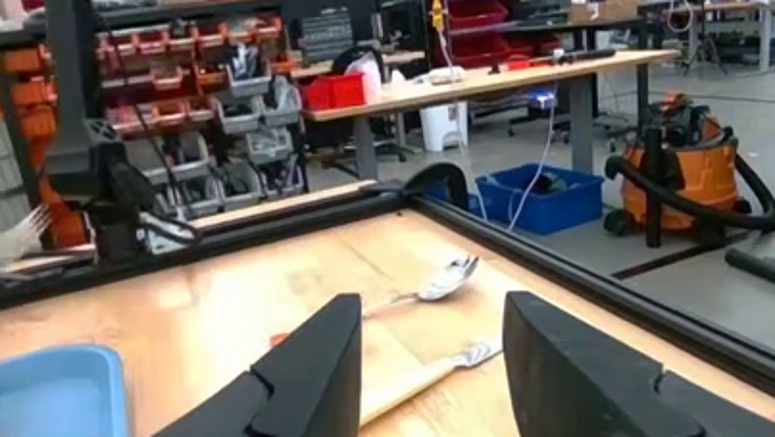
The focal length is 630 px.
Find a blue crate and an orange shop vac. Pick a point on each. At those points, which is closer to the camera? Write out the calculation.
Blue crate: at (562, 208), depth ≈ 289.8 cm
Orange shop vac: at (681, 158), depth ≈ 240.0 cm
Comparison: 240.0 < 289.8
Closer: orange shop vac
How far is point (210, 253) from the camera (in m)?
0.76
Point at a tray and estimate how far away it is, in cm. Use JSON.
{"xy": [56, 385], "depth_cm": 50.0}
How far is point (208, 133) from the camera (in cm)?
229.8
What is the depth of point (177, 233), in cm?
76.8
